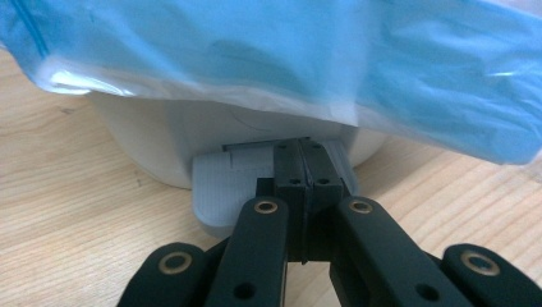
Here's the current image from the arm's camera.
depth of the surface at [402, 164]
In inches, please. around 6.3 inches
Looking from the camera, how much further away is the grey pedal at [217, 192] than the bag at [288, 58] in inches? around 1.6 inches
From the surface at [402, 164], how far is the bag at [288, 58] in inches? around 5.2 inches
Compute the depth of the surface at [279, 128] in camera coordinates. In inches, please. around 4.1 inches
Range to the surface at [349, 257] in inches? around 2.7 inches
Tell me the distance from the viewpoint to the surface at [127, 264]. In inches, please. around 4.9 inches
